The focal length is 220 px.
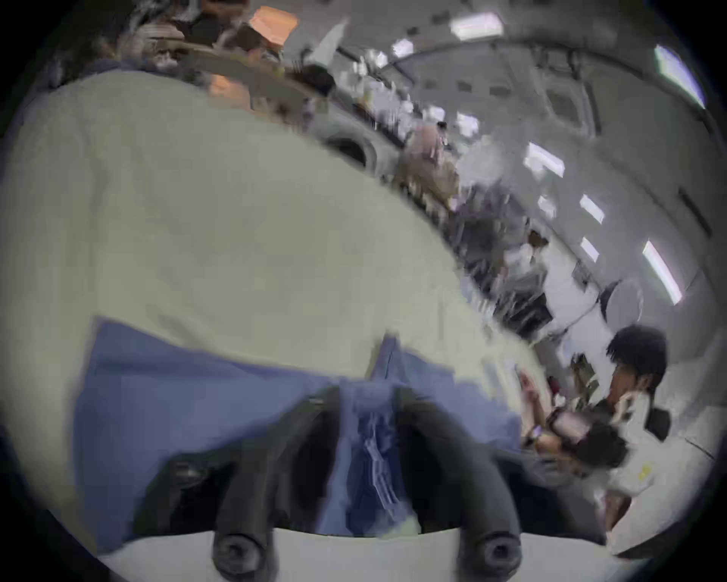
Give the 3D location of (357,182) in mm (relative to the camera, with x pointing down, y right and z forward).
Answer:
(-397, -23, 719)

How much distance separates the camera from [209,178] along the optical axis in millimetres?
201

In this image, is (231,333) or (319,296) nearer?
(231,333)

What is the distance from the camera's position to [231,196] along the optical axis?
0.703 ft

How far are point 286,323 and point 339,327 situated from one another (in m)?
0.063

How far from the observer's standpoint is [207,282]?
0.144 metres

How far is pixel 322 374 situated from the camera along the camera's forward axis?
17.5 centimetres

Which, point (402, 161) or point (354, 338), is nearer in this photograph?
point (354, 338)

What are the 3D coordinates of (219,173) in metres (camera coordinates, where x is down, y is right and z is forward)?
(-0.158, -0.194, 0.218)

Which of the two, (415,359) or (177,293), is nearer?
(177,293)

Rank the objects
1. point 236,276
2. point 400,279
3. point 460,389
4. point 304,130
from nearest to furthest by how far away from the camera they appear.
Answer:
point 236,276
point 460,389
point 400,279
point 304,130

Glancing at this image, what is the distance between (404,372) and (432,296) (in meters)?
0.278

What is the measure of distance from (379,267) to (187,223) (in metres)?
0.299

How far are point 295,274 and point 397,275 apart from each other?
0.240m

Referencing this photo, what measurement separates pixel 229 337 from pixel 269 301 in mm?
53

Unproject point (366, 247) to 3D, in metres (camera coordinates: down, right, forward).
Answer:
(-0.082, 0.005, 0.393)

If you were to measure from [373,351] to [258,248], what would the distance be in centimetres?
16.8

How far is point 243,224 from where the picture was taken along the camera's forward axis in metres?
0.206

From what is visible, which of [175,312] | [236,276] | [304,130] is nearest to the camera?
[175,312]

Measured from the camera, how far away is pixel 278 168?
34.9cm

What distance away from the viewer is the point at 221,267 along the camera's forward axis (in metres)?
0.161

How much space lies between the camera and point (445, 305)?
0.511 metres

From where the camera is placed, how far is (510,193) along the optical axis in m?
0.976
